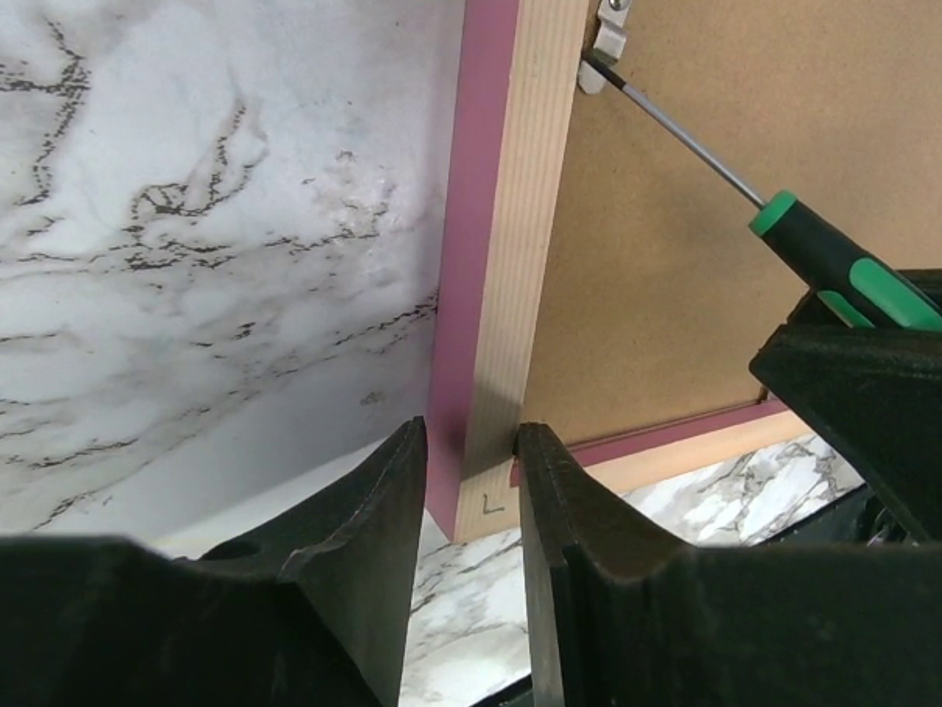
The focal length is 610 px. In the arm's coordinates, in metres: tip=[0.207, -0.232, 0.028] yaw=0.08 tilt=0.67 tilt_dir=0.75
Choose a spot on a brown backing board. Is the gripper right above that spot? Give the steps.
Brown backing board: pixel (846, 94)
Spot straight below the gripper: (476, 439)
Error right in the picture ≈ 0.126 m
Error up in the picture ≈ 0.073 m
Picture right, in the arm's axes = (cos(yaw), sin(yaw)) = (cos(0.08), sin(0.08)) = (0.997, 0.080)
Picture up, in the arm's axes = (-sin(yaw), cos(yaw)) = (-0.080, 0.997)
Move = error right · picture right + error up · picture up = 0.126 · (0.997, 0.080) + 0.073 · (-0.080, 0.997) = (0.120, 0.083) m
New position = tip + move = (0.207, -0.232) + (0.120, 0.083) = (0.327, -0.149) m
Length of the move = √(0.120² + 0.083²) = 0.146 m
Lined up (within 0.02 m)? 0.146 ≥ 0.02, so no
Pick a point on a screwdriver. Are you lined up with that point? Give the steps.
Screwdriver: pixel (857, 285)
Spot straight below the gripper: (476, 439)
Error right in the picture ≈ 0.055 m
Error up in the picture ≈ 0.045 m
Picture right, in the arm's axes = (cos(yaw), sin(yaw)) = (cos(0.08), sin(0.08)) = (0.997, 0.080)
Picture up, in the arm's axes = (-sin(yaw), cos(yaw)) = (-0.080, 0.997)
Move = error right · picture right + error up · picture up = 0.055 · (0.997, 0.080) + 0.045 · (-0.080, 0.997) = (0.051, 0.049) m
New position = tip + move = (0.207, -0.232) + (0.051, 0.049) = (0.258, -0.183) m
Length of the move = √(0.051² + 0.049²) = 0.071 m
Lined up (within 0.02 m)? 0.071 ≥ 0.02, so no
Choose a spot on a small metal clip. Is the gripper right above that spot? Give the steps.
Small metal clip: pixel (611, 21)
Spot straight below the gripper: (476, 439)
Error right in the picture ≈ 0.035 m
Error up in the picture ≈ 0.090 m
Picture right, in the arm's axes = (cos(yaw), sin(yaw)) = (cos(0.08), sin(0.08)) = (0.997, 0.080)
Picture up, in the arm's axes = (-sin(yaw), cos(yaw)) = (-0.080, 0.997)
Move = error right · picture right + error up · picture up = 0.035 · (0.997, 0.080) + 0.090 · (-0.080, 0.997) = (0.028, 0.093) m
New position = tip + move = (0.207, -0.232) + (0.028, 0.093) = (0.235, -0.139) m
Length of the move = √(0.028² + 0.093²) = 0.097 m
Lined up (within 0.02 m)? 0.097 ≥ 0.02, so no
